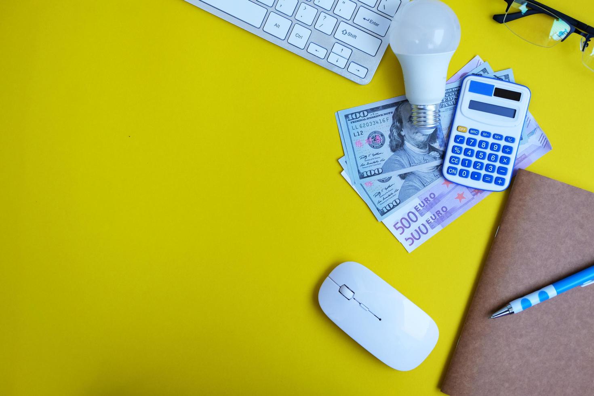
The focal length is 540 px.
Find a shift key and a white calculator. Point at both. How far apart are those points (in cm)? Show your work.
Shift key: pixel (357, 38), depth ≈ 45.9 cm
White calculator: pixel (485, 133), depth ≈ 46.1 cm
Offset in the image plane ≈ 13.6 cm
Depth offset = 46.1 - 45.9 = 0.2 cm
Straight-line distance = sqrt(offset in the image plane^2 + depth offset^2) = sqrt(13.6^2 + 0.2^2) = 13.6 cm
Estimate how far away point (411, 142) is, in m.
0.47
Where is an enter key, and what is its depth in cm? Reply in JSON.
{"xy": [371, 21], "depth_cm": 45.6}
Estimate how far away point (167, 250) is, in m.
0.48
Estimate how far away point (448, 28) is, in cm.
42.2
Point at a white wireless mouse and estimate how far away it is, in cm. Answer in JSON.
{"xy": [377, 316], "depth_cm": 45.4}
